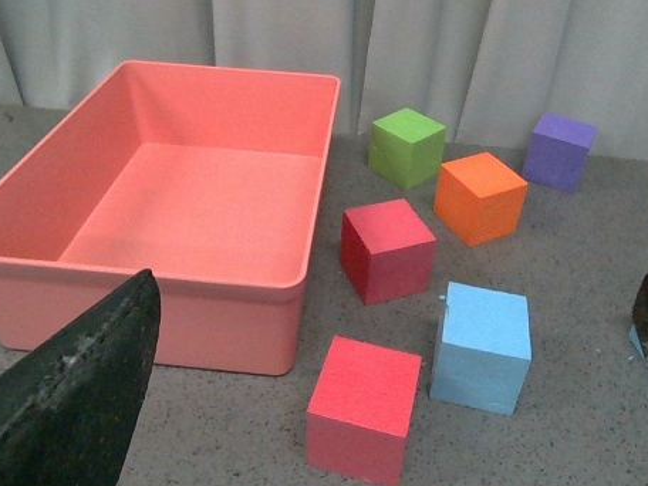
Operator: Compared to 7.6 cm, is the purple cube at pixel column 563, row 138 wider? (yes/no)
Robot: no
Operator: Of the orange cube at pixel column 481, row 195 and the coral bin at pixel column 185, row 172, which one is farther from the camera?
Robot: the coral bin
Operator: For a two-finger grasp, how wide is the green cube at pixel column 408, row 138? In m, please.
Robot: 0.085 m
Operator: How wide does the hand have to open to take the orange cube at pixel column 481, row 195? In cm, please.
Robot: 8.5 cm
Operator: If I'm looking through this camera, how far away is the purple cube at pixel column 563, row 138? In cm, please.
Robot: 62.9 cm
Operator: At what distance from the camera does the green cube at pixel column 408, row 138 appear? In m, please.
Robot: 0.618 m
